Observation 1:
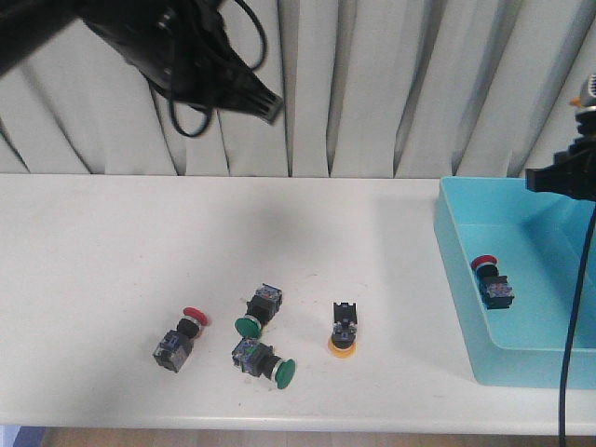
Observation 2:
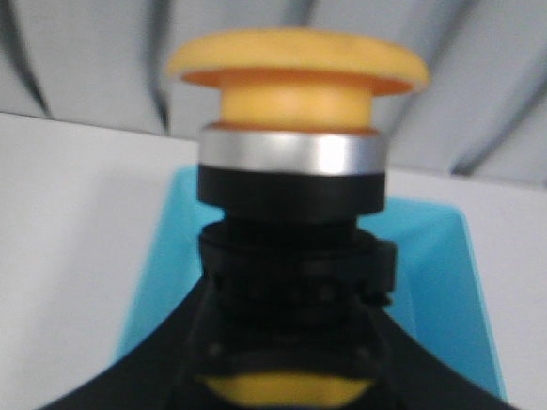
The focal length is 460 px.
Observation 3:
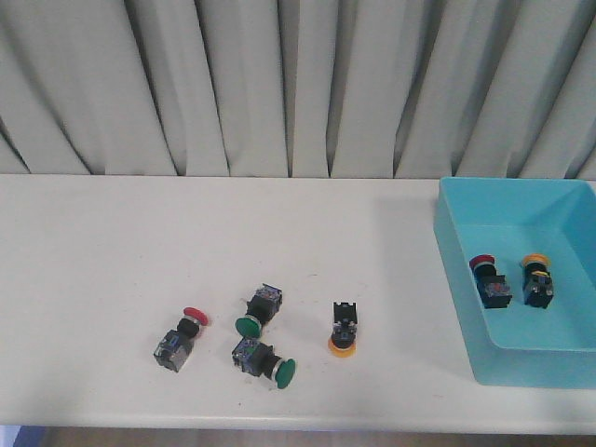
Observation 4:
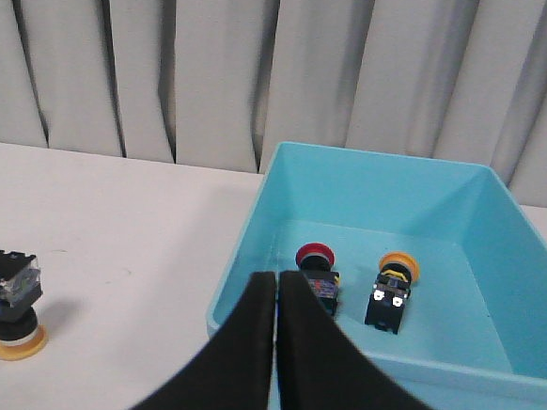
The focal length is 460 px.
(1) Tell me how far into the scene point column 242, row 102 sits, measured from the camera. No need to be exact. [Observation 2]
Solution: The depth of point column 242, row 102 is 73 millimetres.
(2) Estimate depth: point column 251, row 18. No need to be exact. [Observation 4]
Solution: The estimated depth of point column 251, row 18 from the camera is 564 millimetres.
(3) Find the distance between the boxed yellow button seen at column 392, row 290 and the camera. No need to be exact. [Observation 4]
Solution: Seen from the camera, the boxed yellow button seen at column 392, row 290 lies at a depth of 395 millimetres.
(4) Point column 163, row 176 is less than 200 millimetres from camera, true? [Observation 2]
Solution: no
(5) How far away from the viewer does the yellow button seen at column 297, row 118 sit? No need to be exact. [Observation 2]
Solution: The photo places the yellow button seen at column 297, row 118 at a depth of 70 millimetres.
